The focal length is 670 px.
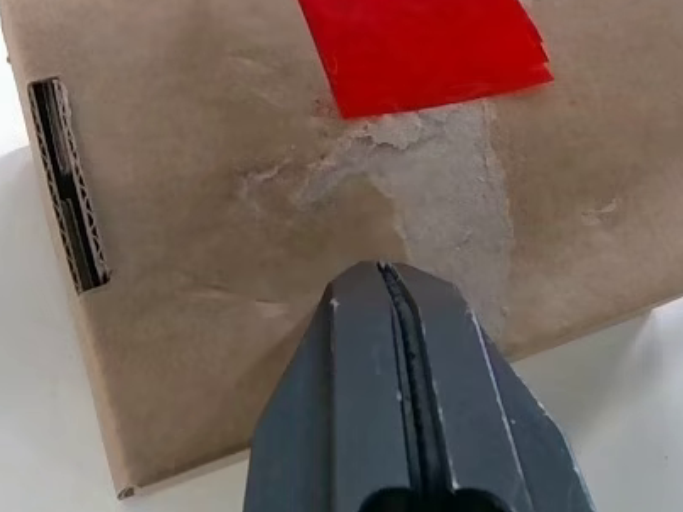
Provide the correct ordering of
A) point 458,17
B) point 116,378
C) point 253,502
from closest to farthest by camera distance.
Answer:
point 253,502 → point 116,378 → point 458,17

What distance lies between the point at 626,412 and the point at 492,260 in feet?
0.255

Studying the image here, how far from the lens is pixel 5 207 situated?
0.140 metres

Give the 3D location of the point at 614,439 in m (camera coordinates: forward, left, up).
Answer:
(0.159, -0.065, -0.044)

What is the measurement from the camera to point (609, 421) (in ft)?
0.525

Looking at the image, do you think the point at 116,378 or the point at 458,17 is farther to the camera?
the point at 458,17

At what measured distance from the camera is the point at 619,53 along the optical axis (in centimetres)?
13.4

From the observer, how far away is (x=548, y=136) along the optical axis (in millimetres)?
121

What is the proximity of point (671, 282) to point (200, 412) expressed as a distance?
0.084 meters

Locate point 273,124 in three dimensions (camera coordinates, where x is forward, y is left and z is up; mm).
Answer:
(107, 11, 21)

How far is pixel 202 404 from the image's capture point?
3.61 inches

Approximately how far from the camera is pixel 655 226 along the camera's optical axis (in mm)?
122

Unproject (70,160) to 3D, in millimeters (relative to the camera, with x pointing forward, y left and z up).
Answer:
(97, 40, 14)

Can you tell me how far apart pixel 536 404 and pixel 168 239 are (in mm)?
55

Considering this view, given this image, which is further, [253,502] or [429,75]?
[429,75]

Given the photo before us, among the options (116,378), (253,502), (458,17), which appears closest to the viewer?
(253,502)

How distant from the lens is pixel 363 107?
11.3 centimetres

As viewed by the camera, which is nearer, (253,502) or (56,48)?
(253,502)

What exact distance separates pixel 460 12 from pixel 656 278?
0.060 m

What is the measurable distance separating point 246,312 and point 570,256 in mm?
56

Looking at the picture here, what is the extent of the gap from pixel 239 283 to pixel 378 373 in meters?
0.035

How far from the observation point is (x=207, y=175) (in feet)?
0.330

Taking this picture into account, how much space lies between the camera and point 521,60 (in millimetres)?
125
